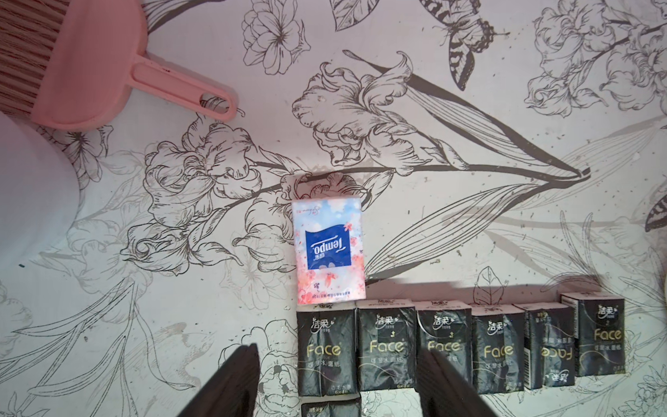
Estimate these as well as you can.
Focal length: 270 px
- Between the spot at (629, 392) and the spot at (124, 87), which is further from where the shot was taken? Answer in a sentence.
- I think the spot at (629, 392).
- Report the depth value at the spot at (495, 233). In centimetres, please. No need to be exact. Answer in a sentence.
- Its depth is about 24 cm.
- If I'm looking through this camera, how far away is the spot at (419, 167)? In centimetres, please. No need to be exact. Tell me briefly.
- Approximately 23 cm.
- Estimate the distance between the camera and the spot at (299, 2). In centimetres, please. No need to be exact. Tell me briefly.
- Estimated at 23 cm.
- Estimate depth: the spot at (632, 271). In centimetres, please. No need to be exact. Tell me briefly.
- Approximately 25 cm.
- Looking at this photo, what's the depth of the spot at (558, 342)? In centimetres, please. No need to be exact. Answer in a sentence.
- It's roughly 22 cm from the lens.
